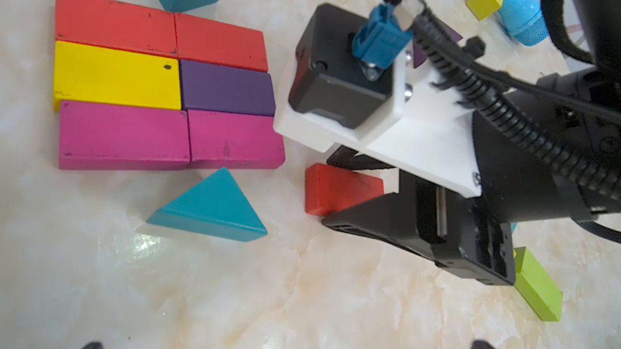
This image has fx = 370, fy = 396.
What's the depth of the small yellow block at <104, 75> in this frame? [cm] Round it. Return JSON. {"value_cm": 19}
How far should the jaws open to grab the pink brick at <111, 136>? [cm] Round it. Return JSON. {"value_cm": 3}
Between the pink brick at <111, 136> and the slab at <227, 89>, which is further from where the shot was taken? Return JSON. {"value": "slab"}
